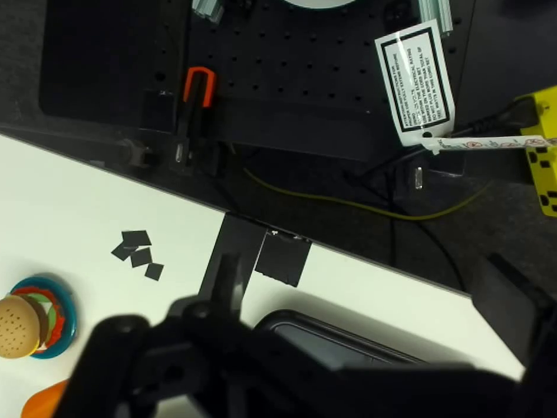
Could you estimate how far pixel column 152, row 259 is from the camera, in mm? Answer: Around 490 mm.
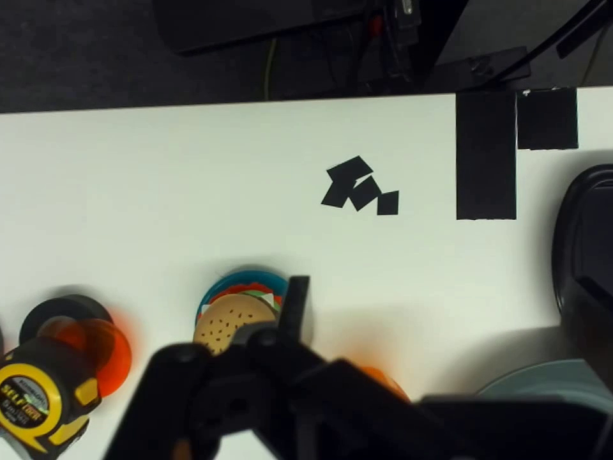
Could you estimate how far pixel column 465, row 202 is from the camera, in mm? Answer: Around 383 mm.
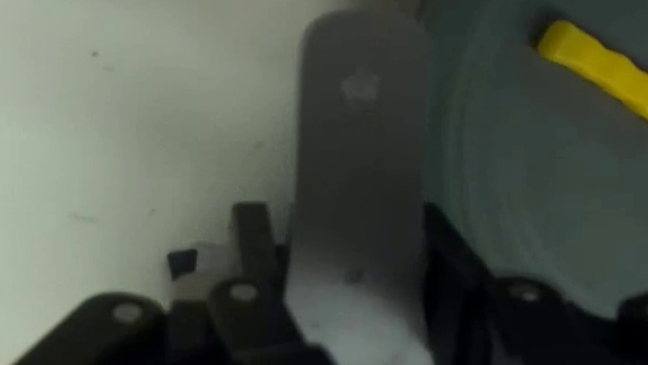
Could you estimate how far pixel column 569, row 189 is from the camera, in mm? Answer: Around 282 mm.
